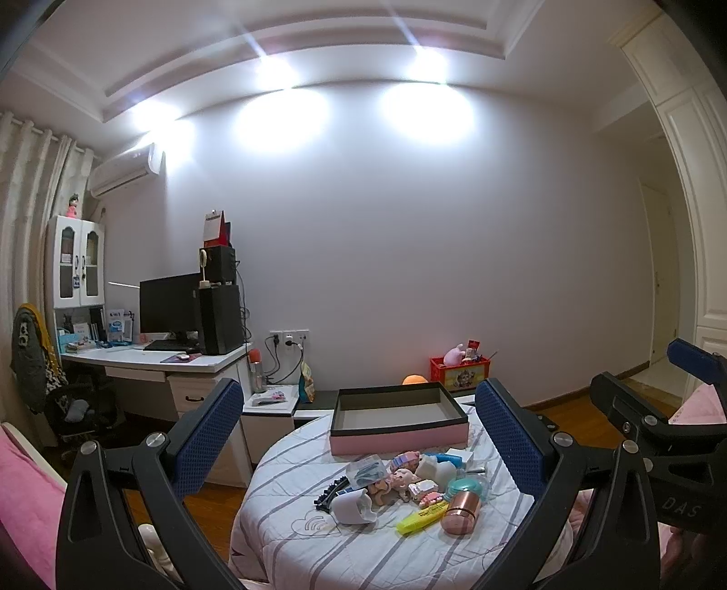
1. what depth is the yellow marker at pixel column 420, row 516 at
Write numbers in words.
one foot
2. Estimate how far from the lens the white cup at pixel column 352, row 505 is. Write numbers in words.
one foot
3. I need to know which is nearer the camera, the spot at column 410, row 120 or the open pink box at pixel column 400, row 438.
the open pink box at pixel column 400, row 438
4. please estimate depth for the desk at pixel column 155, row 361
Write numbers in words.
four feet
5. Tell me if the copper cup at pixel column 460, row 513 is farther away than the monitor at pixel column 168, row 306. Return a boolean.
false
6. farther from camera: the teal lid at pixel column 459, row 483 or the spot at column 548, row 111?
the spot at column 548, row 111
